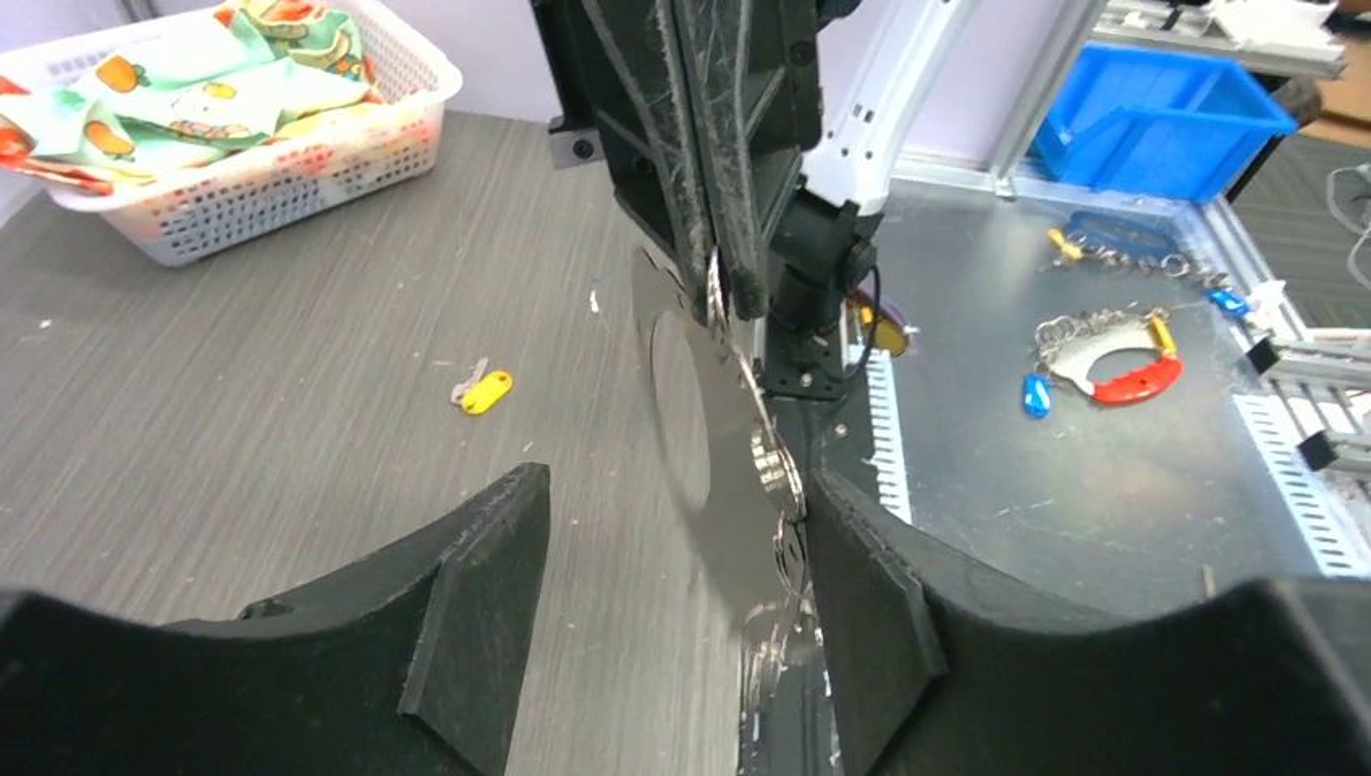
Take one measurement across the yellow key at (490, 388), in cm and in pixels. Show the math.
Actual span ≈ 4.7 cm
Edges: (466, 411), (508, 373)
Apparent span = √((508 − 466)² + (411 − 373)²) = 57 px
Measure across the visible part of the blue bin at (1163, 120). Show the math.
Actual span ≈ 18.3 cm
Edges: (1157, 196), (1176, 53)
Apparent span = √((1176 − 1157)² + (196 − 53)²) = 144 px
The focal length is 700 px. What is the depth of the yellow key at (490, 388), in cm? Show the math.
Distance from the camera = focal length × actual span ÷ apparent span = 700 × 4.7 ÷ 57 = 57.7 cm
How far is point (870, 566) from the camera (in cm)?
9.2
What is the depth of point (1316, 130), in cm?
289.2
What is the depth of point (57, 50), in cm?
63.7
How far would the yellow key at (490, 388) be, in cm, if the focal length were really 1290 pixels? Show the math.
Distance from the camera = focal length × actual span ÷ apparent span = 1290 × 4.7 ÷ 57 = 106.4 cm
